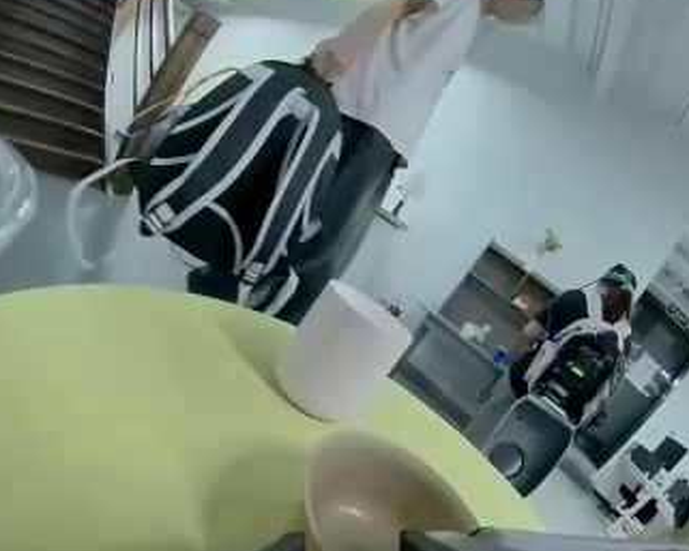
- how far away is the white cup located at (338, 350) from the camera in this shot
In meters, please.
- The white cup located at (338, 350) sits about 0.224 m away.
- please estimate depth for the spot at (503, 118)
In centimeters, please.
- Around 216.5 cm.
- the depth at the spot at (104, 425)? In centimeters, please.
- Roughly 12.4 cm from the viewpoint.
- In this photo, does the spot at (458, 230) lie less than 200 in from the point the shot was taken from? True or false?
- true
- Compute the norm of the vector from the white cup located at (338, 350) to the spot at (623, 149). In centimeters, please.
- About 256.6 cm.
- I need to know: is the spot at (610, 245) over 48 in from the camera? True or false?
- true
